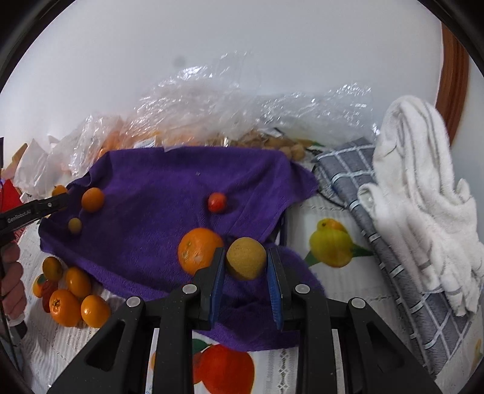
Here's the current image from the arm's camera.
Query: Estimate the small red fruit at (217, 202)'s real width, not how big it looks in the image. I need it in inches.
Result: approximately 0.8 in
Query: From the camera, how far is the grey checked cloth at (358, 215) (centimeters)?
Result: approximately 17.1 cm
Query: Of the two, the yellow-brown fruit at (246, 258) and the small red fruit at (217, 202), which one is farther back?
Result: the small red fruit
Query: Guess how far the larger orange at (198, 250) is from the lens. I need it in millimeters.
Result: approximately 139 mm
